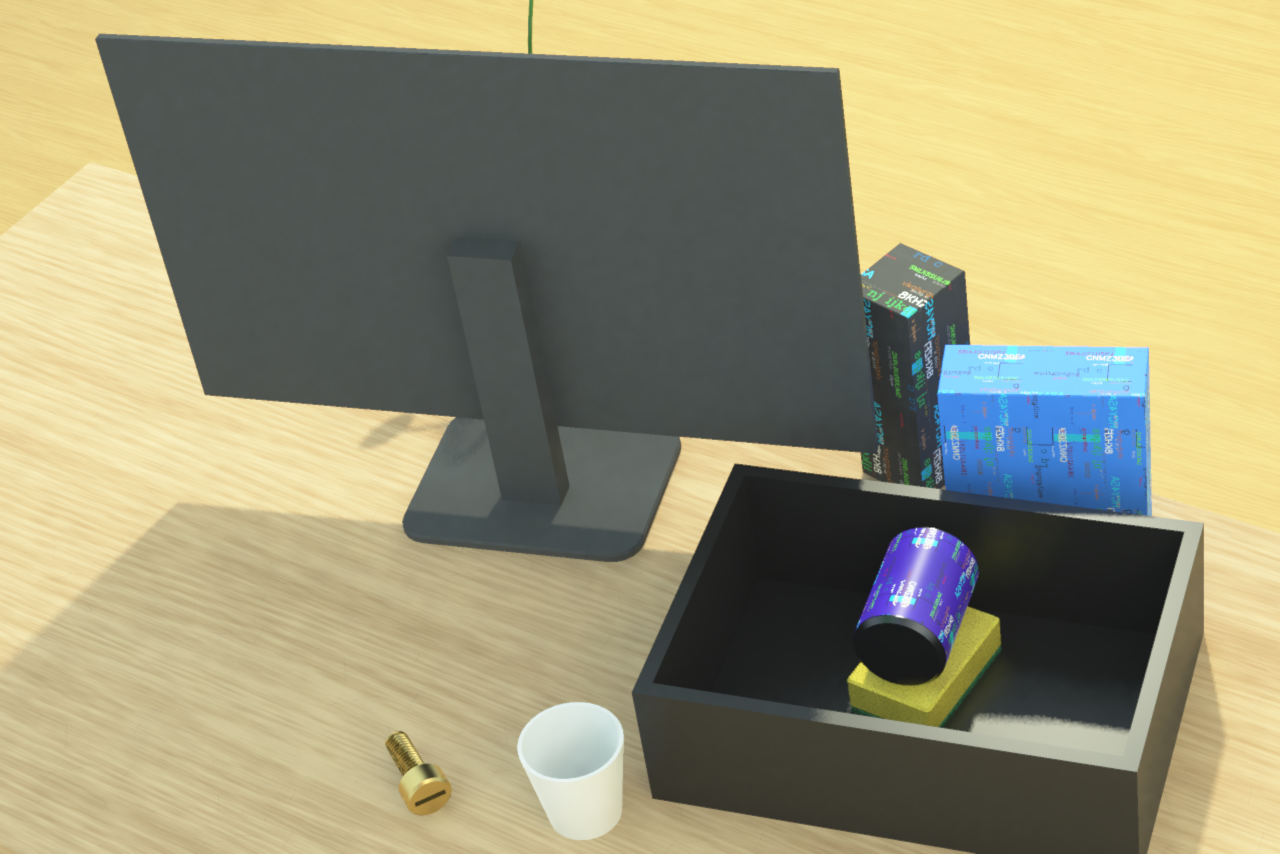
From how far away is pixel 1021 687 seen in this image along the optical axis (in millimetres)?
2200

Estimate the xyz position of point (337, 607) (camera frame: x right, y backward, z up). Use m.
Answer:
(-0.258, -2.378, -0.154)

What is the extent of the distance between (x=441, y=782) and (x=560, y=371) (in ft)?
1.253

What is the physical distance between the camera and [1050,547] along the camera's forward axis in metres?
2.198

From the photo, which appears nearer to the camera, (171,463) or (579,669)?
(579,669)

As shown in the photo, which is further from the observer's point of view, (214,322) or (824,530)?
(214,322)

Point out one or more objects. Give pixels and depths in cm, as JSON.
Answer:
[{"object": "can", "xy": [916, 606], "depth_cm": 212.7}, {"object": "box", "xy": [1048, 424], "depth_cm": 219.7}]

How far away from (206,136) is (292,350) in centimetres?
22.7

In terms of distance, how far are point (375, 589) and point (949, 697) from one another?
0.520 m

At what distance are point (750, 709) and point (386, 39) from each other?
2362mm

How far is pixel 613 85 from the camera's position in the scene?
2.135 meters

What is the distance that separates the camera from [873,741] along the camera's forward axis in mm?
2037

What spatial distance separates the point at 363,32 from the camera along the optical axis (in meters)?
4.258

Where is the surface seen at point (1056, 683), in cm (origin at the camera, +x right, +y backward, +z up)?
(32.8, -219.8, -20.2)

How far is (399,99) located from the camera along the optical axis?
86.71 inches

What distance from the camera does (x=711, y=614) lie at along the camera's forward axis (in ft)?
7.268

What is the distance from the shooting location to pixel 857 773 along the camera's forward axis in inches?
81.36

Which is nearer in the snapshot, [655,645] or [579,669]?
[655,645]
